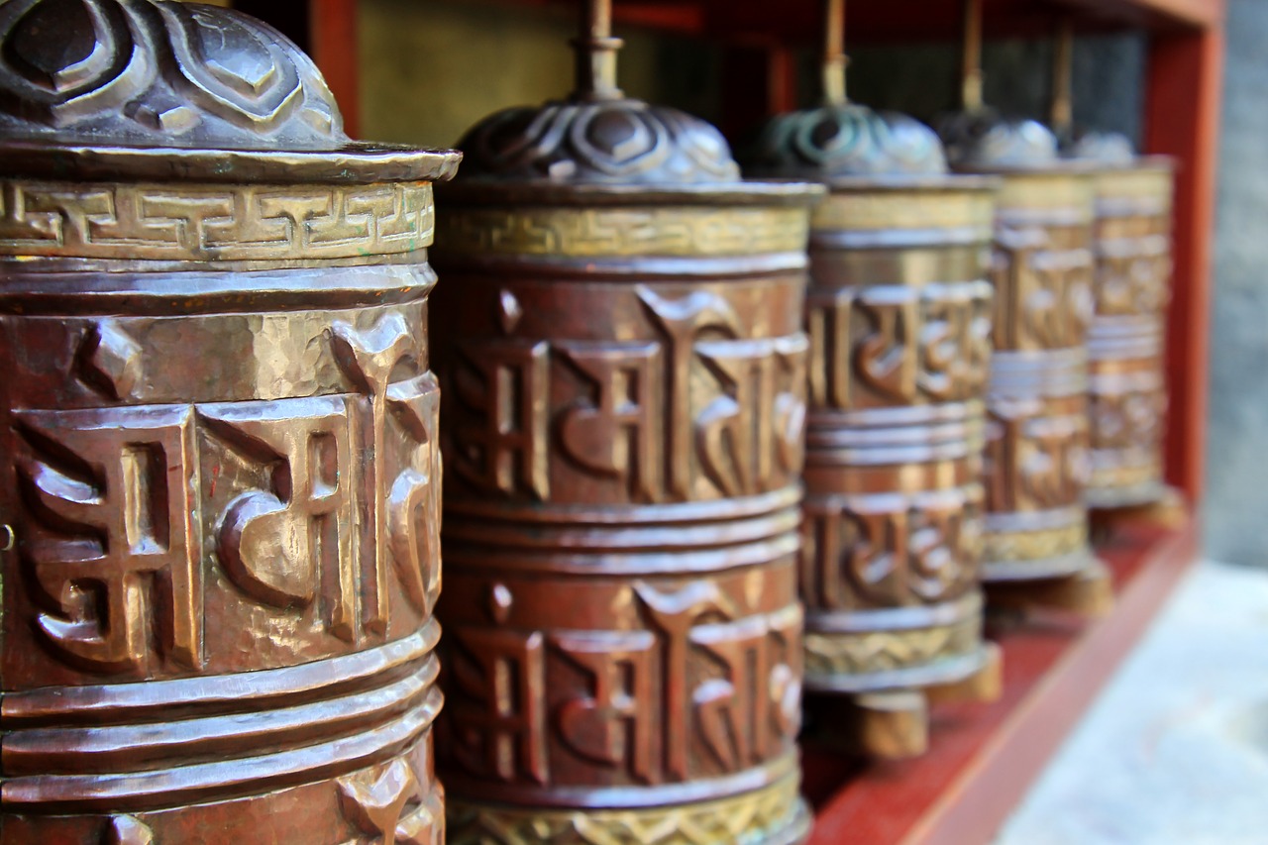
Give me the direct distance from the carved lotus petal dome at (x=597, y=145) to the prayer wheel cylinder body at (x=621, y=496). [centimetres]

~18.9 cm.

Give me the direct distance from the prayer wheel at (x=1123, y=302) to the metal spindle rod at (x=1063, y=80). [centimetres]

~23.9 cm.

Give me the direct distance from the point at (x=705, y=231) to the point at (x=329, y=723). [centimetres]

~35.9 cm.

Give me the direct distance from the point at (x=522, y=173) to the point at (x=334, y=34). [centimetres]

~30.2 cm.

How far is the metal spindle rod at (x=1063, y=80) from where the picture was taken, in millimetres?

~2243 mm.

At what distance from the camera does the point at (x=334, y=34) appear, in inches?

~61.3 in.

